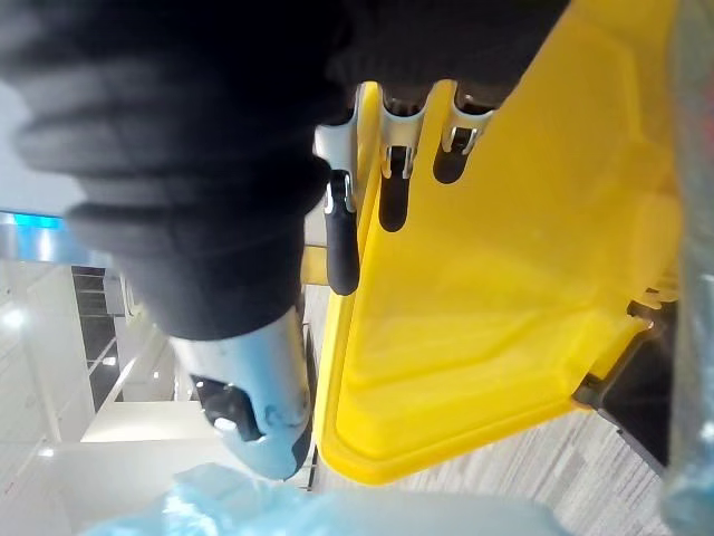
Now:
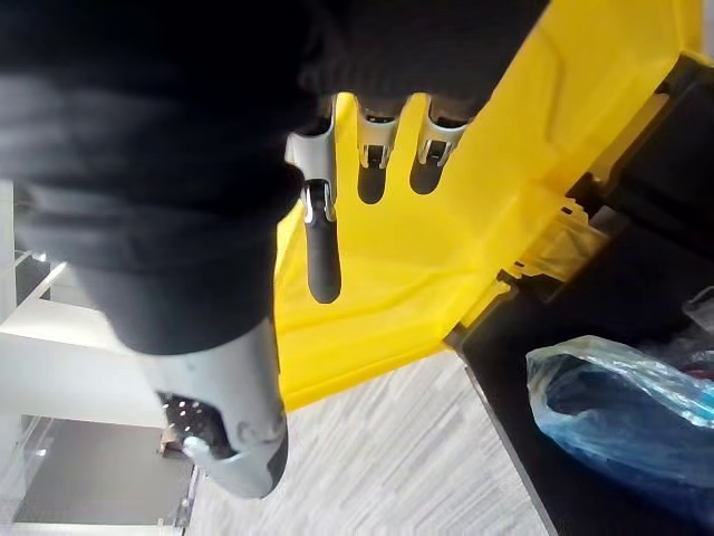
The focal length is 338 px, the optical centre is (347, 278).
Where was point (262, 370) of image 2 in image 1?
on the gripper
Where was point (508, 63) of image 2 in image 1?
on the gripper
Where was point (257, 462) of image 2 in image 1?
on the gripper
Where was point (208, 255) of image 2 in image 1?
on the gripper
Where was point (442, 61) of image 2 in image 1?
on the gripper
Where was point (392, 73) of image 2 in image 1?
on the gripper
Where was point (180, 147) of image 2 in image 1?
on the gripper
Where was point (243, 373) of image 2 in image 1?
on the gripper
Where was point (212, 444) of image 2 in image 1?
on the gripper
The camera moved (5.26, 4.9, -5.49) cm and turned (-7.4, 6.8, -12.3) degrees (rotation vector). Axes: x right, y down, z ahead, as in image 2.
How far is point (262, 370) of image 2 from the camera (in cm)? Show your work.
In image 1: it moves with the camera, so can't triangulate
Depth by eye ≈ 6.4 cm
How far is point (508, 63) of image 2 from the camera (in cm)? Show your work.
In image 1: it moves with the camera, so can't triangulate
Depth by eye ≈ 7.0 cm
